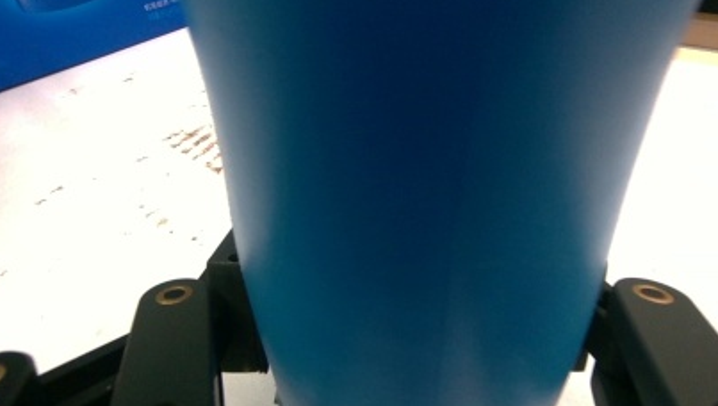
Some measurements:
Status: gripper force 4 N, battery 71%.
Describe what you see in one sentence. A smooth, tapered blue object, possibly a cup, fills the middle of the view between my black gripper fingers, above a white surface with brownish marks and with another blue item in the top left corner.
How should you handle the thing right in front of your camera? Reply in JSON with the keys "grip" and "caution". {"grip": "close both fingers evenly on opposite sides", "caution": "squeeze gently and keep it upright in case it is open or holds something"}
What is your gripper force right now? 4 N
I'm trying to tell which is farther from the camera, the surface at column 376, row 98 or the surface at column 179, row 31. The surface at column 179, row 31
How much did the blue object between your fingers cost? I can't tell from the photo.
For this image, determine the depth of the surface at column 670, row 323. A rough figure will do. 63 mm
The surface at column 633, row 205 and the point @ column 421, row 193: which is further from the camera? The surface at column 633, row 205
